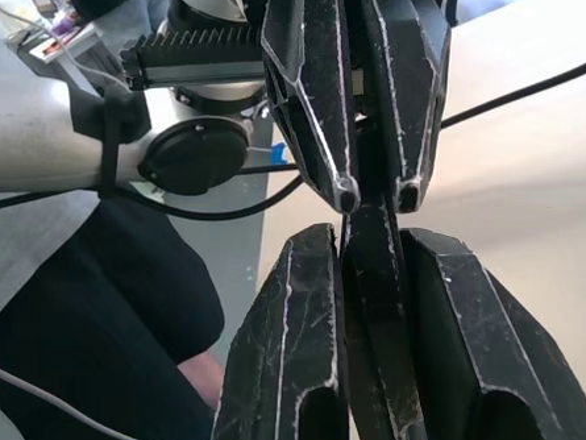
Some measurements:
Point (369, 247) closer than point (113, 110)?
yes
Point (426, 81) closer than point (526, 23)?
yes
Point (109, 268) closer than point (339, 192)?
no
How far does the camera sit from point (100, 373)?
66.6 centimetres
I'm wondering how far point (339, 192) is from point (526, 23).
54.5 centimetres
